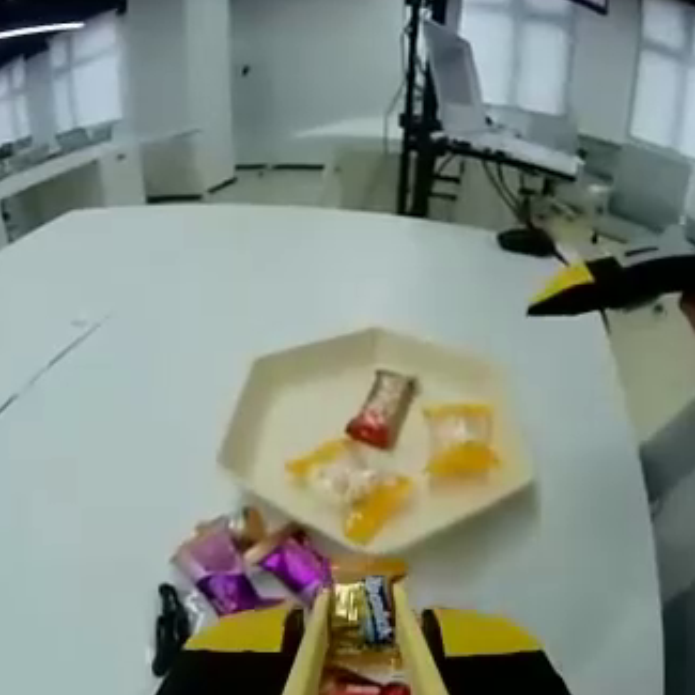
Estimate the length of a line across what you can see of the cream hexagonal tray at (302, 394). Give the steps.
True size ≈ 20.4 cm
Edges: (238, 481), (509, 400)
Size in the image = √((509 - 238)² + (481 - 400)²) = 283 px
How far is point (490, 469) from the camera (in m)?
0.289
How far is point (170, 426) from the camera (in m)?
0.340
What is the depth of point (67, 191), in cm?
231.5
